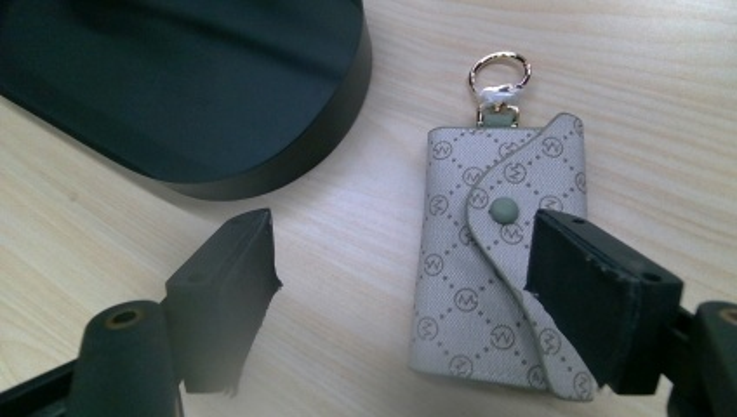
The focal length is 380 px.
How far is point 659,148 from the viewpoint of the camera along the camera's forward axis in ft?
0.54

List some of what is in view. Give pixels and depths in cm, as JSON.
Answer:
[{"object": "key pouch", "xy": [497, 261], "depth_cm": 13.5}]

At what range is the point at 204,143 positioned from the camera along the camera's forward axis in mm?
204

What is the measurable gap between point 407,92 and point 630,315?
0.497ft

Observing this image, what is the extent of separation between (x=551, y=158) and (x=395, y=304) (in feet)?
0.29

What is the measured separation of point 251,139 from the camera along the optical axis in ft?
0.65

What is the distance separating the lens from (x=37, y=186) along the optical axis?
0.22 m

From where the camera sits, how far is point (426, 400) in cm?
15.3

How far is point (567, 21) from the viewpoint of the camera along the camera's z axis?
18.7 centimetres

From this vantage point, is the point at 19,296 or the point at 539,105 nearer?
the point at 539,105

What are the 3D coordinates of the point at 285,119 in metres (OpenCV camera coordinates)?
(-0.043, -0.047, 0.198)

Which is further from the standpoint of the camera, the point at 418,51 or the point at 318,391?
the point at 418,51

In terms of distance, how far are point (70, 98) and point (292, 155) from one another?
0.17 m

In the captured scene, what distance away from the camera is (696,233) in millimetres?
152

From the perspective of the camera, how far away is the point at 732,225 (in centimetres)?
15.1

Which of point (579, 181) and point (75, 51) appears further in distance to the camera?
point (75, 51)

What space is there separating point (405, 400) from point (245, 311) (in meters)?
0.10

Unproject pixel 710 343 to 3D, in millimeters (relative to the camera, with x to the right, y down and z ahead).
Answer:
(51, 20, 56)
